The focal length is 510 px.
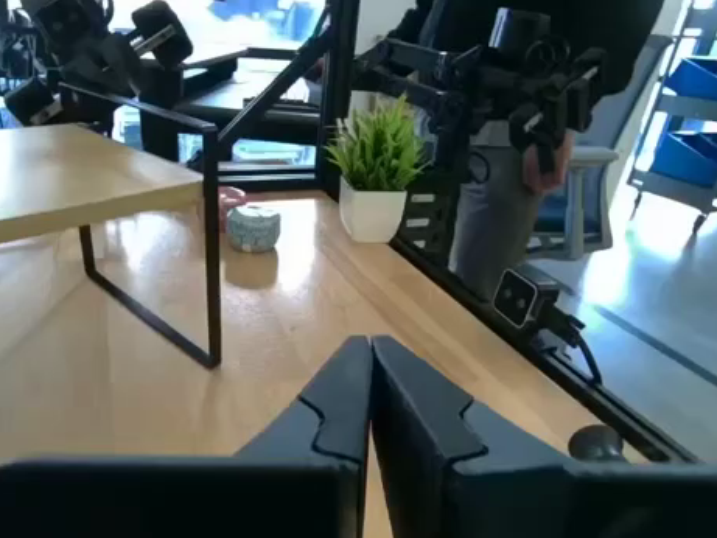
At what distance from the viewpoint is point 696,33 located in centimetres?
324.6

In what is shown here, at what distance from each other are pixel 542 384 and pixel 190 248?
0.379 metres

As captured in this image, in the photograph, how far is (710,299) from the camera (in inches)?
99.47

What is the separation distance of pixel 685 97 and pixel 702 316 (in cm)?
173.4

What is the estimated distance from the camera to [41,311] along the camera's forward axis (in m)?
0.406

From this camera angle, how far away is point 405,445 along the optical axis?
0.075 m

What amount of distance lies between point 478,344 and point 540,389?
0.216ft

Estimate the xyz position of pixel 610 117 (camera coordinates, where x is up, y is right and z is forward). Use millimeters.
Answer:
(477, 787, 1639)

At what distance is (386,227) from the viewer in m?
0.620

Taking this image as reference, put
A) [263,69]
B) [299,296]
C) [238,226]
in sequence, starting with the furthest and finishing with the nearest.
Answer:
[263,69]
[238,226]
[299,296]

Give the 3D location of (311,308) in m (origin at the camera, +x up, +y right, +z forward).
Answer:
(-0.037, -0.044, 0.468)

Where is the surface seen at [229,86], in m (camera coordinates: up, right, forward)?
(0.454, -0.322, 1.227)

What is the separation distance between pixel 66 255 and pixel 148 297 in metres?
0.128

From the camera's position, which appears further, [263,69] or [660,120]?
[660,120]

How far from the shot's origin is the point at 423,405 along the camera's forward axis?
0.073m

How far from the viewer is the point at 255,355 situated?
0.392m

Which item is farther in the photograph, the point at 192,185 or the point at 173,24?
the point at 173,24

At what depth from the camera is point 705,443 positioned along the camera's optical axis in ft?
5.167

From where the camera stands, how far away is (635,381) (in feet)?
5.985

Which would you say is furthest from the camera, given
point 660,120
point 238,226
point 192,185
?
point 660,120

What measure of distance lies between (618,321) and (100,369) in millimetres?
2270

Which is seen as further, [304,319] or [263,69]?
[263,69]

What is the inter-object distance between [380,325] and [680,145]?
3.680 m
